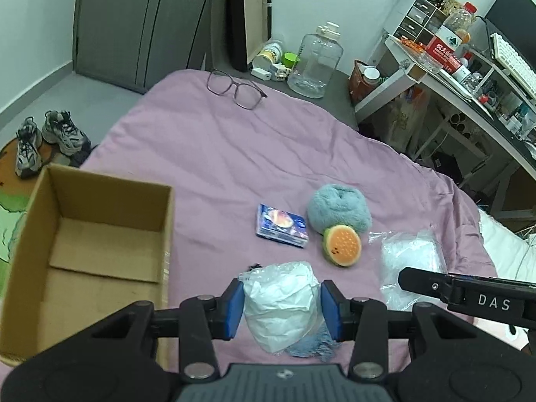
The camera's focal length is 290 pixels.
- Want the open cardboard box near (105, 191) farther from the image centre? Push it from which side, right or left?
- right
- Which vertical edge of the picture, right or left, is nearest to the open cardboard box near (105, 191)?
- left
